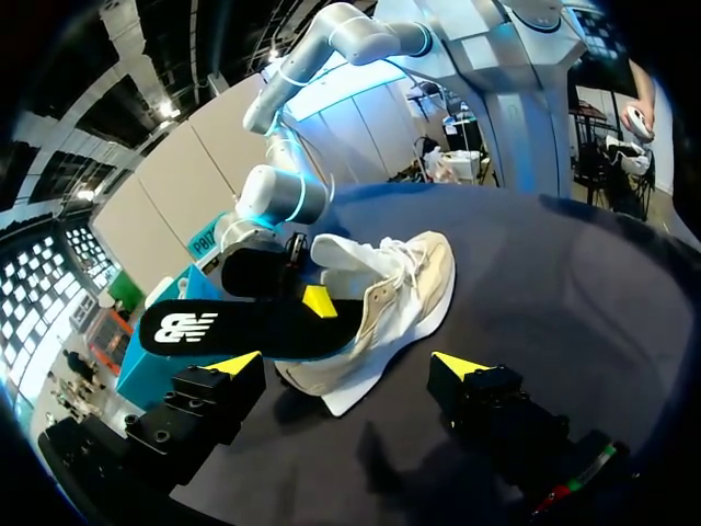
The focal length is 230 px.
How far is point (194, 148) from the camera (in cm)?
162.2
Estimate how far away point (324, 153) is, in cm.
213.6
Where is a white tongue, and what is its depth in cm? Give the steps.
Location: (336, 252)
Edge pixels: (312, 246), (396, 267)
Span in pixels = √((396 − 312)² + (267 − 246)²) = 87 px
Actual span ≈ 9.2 cm
Distance = focal length × actual span ÷ span in pixels = 230 × 9.2 ÷ 87 = 24.3 cm
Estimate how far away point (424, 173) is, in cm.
227.9
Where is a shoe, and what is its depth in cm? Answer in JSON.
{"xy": [402, 282], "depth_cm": 24.8}
